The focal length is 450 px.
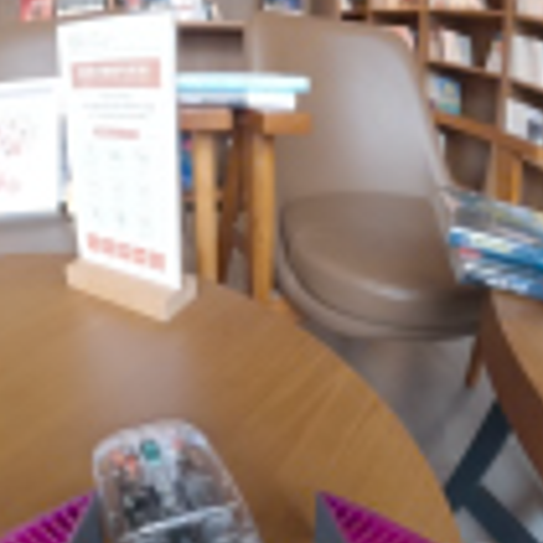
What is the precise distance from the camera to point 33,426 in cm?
22.3

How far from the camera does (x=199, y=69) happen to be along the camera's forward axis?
191.8 centimetres

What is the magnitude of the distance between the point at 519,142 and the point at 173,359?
92.1 centimetres

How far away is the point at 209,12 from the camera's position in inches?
62.03

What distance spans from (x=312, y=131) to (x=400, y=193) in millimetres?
257

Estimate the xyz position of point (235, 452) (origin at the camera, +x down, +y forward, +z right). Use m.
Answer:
(0.096, 0.228, -0.018)

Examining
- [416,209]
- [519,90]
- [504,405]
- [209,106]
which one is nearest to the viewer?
[504,405]

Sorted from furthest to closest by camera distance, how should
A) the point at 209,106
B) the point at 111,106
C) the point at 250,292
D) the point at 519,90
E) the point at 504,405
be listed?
the point at 519,90, the point at 250,292, the point at 209,106, the point at 504,405, the point at 111,106

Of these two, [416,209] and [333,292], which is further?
[416,209]

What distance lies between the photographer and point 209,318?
337 mm

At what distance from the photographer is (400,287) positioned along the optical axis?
2.047 ft

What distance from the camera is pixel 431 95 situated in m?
2.811

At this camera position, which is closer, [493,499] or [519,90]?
[493,499]

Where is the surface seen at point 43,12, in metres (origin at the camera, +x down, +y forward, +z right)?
(-1.175, 1.547, -0.925)

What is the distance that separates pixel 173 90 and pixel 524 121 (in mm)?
2343

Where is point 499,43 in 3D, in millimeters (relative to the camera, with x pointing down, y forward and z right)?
(-1284, 2010, 1286)

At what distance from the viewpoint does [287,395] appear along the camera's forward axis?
0.272 m

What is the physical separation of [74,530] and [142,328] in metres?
0.214

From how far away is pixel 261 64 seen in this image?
887 millimetres

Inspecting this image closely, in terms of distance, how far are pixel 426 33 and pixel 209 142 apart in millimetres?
2687

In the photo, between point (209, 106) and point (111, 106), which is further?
point (209, 106)

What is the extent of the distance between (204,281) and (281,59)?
708 mm

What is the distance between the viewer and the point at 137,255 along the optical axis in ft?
1.105
